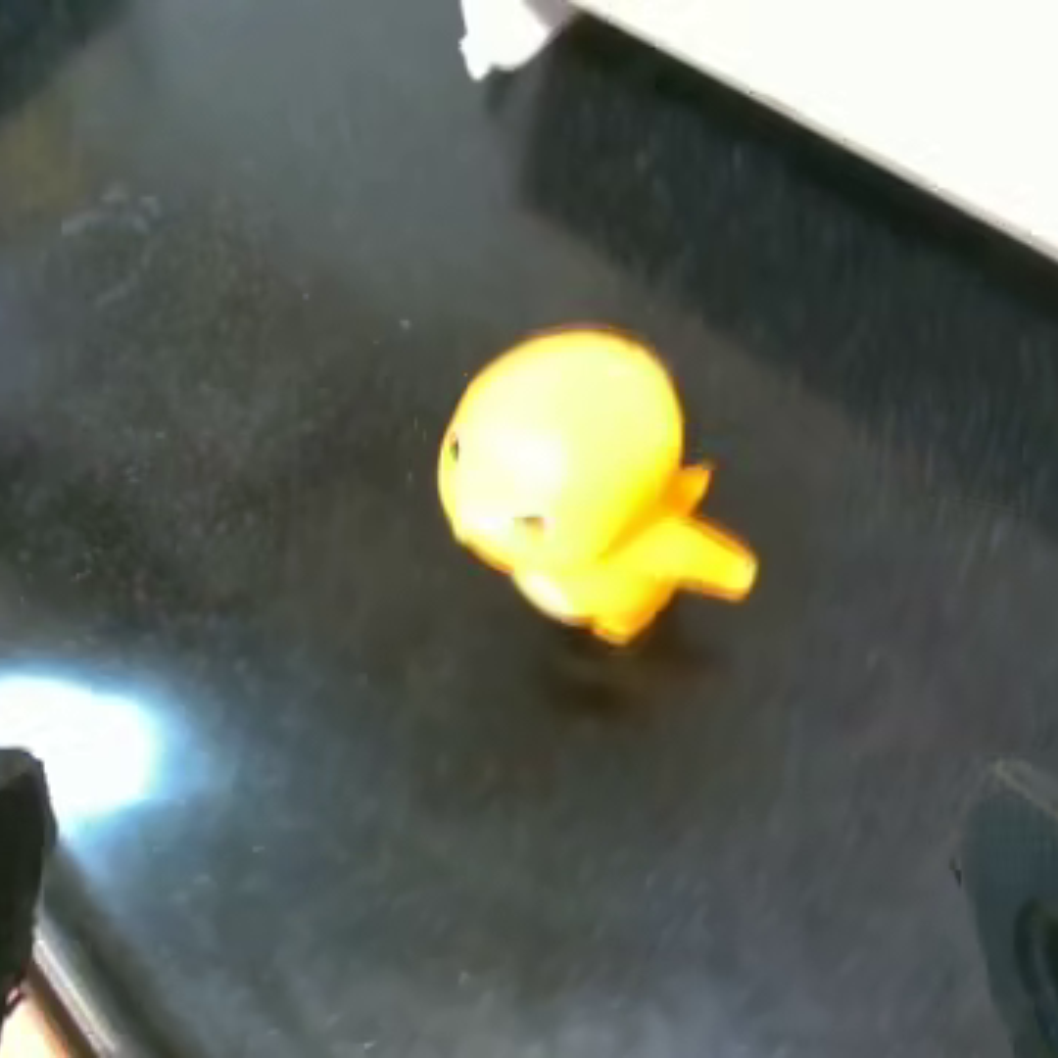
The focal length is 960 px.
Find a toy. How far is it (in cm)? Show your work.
Position in the image: (574, 489)
Edge pixels: (469, 548), (681, 447)
Size in the image = √((681 − 469)² + (548 − 447)²) = 235 px
Real size ≈ 6.5 cm
Depth = focal length × real size / size in the image = 960 × 6.5 / 235 = 26.6 cm
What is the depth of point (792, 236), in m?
0.415
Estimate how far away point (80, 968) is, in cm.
33.8
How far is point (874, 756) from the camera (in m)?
0.327
